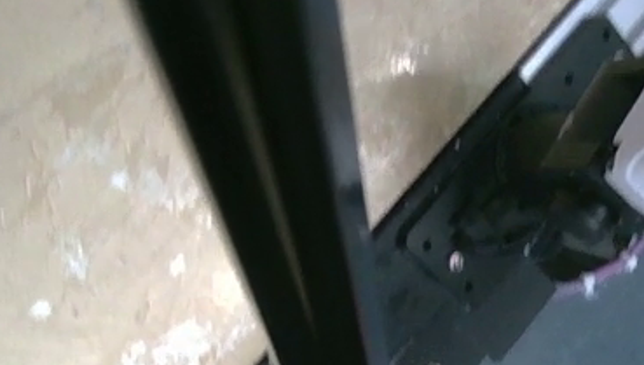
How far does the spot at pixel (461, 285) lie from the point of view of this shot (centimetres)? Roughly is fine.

The spot at pixel (461, 285) lies at roughly 46 cm from the camera.

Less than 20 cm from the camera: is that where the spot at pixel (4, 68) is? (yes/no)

No

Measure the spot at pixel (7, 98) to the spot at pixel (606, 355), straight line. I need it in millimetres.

The 3D distance between the spot at pixel (7, 98) and the spot at pixel (606, 355) comes to 402 mm.

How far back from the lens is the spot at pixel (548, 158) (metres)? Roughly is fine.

The spot at pixel (548, 158) lies at roughly 0.38 m from the camera.

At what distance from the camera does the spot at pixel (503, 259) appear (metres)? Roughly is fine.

The range from the camera to the spot at pixel (503, 259) is 0.46 m.

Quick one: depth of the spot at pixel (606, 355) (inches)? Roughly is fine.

Seen from the camera, the spot at pixel (606, 355) lies at a depth of 20 in.

